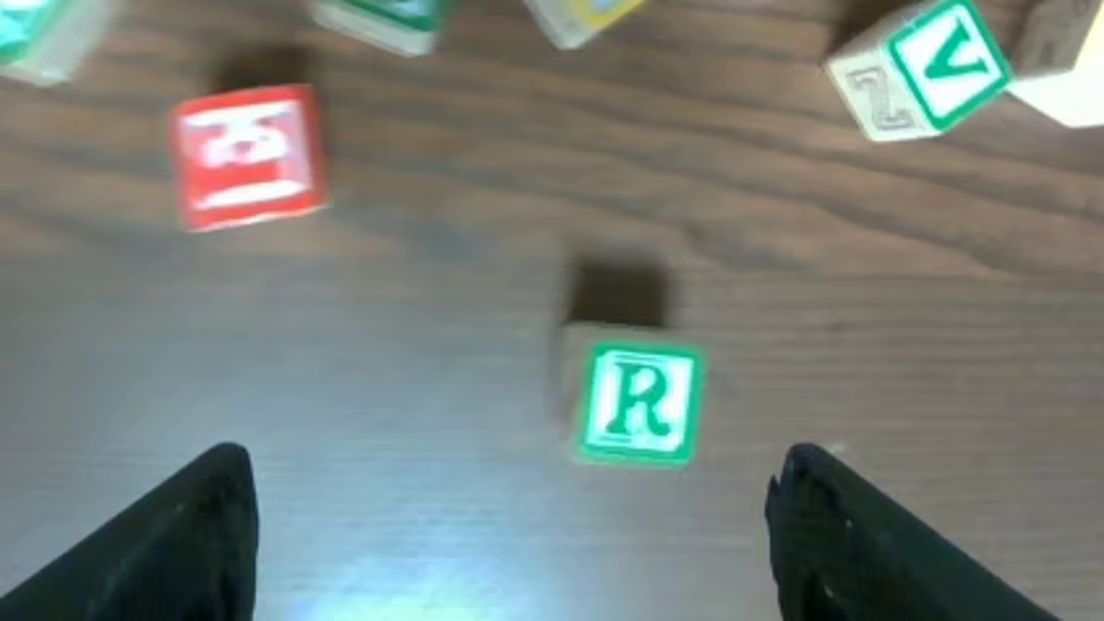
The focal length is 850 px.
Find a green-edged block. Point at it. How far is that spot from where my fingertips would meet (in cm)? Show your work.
Where the fingertips would meet: pixel (499, 494), depth ≈ 9.5 cm
Green-edged block: pixel (643, 384), depth ≈ 21.2 cm
Ahead = object depth - fingertip depth = 21.2 - 9.5 = 11.7 cm
Right of the fingertips ≈ 3.5 cm
Down from the fingertips ≈ 1.4 cm
Straight-line distance = √(ahead² + right² + down²) = √(11.7² + 3.5² + 1.4²) = 12.3 cm
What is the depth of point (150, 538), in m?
0.073
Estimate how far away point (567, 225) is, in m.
0.240
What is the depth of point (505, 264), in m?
0.237
